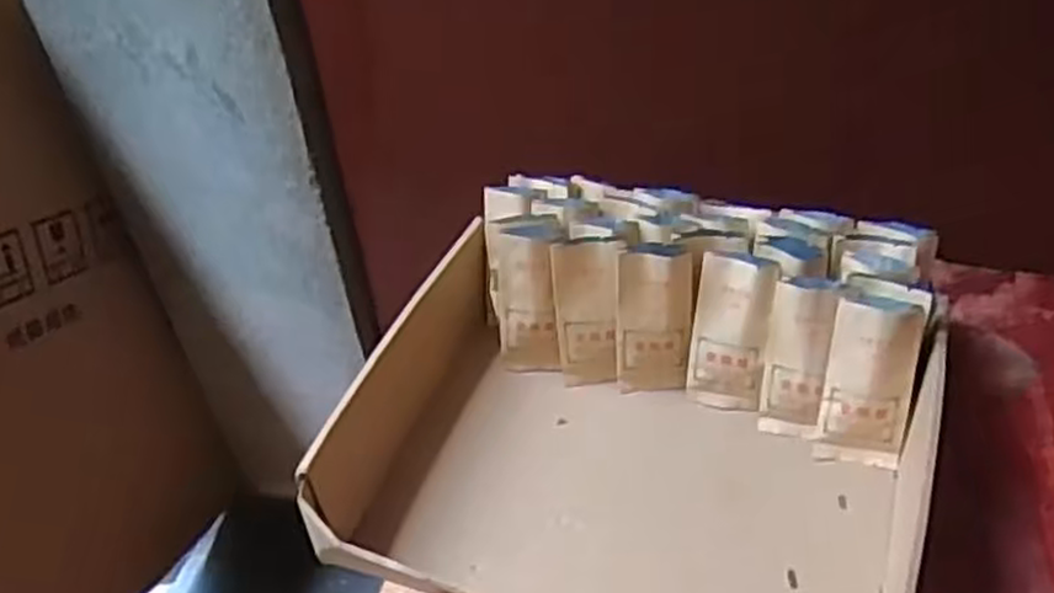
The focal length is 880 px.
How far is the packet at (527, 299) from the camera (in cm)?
63.2
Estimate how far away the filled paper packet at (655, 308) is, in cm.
60.8
